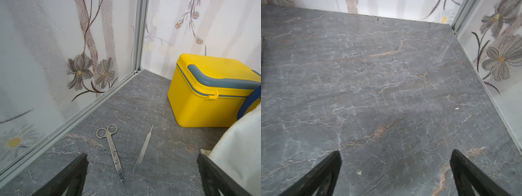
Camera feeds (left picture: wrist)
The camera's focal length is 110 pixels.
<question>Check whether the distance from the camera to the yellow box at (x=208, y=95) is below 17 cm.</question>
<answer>no</answer>
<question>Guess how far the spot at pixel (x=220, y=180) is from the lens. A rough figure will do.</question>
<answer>around 6 cm</answer>
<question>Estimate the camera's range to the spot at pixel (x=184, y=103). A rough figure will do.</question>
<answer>around 27 cm</answer>
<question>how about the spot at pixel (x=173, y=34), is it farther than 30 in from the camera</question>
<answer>no</answer>
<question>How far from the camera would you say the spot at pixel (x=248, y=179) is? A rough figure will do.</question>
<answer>around 15 cm</answer>
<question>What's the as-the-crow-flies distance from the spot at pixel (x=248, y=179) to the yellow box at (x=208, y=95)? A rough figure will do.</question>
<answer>around 14 cm</answer>
